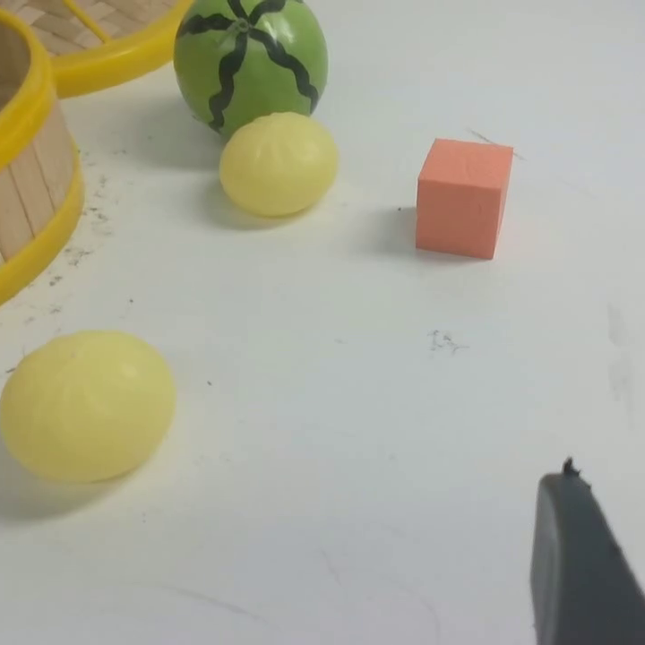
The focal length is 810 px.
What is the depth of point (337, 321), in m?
0.32
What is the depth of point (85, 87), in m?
0.46
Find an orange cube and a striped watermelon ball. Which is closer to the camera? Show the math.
Orange cube: at (465, 176), depth ≈ 32.3 cm
Striped watermelon ball: at (250, 55), depth ≈ 36.5 cm
Depths: 32.3 < 36.5
Answer: orange cube
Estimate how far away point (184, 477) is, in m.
0.27
